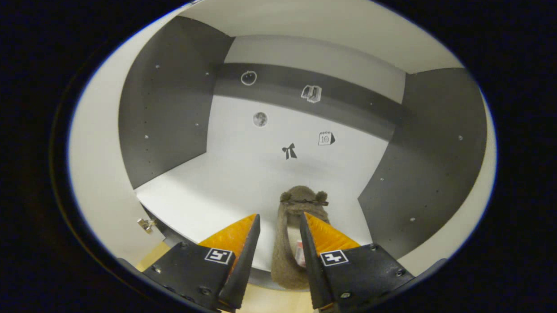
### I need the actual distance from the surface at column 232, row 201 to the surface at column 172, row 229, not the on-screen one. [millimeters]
140

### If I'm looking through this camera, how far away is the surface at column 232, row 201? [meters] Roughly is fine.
0.26

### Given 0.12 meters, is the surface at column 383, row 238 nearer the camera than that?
Nope.

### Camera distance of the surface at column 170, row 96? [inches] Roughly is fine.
8

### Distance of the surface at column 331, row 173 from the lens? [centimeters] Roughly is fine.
35

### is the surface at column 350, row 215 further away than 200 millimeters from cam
Yep.

